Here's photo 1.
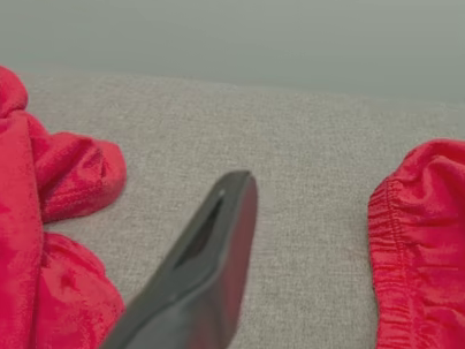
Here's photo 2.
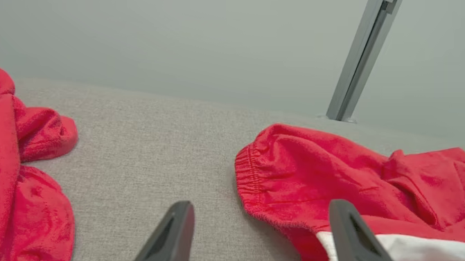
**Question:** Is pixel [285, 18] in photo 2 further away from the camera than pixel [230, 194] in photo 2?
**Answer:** yes

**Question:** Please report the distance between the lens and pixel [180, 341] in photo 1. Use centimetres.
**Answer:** Roughly 7.8 cm.

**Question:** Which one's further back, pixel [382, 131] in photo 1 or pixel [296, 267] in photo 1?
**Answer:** Pixel [382, 131] in photo 1.

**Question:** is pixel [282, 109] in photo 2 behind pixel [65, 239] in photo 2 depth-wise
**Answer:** yes

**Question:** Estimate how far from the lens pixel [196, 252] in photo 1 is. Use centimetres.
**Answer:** Approximately 9.2 cm.

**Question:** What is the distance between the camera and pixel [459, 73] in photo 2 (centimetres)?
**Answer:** Somewhere near 72.3 cm.

